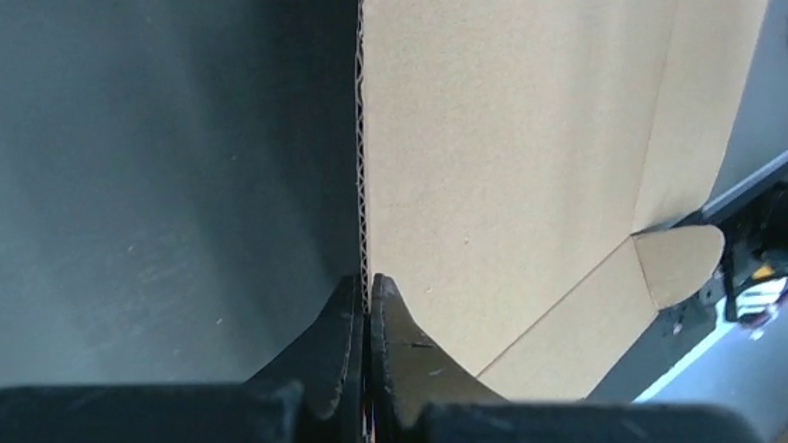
- lateral gap from the jaws to the ready-made cardboard box at (553, 60): 8 cm right
- end effector approach offset of the ready-made cardboard box at (553, 60): 13 cm
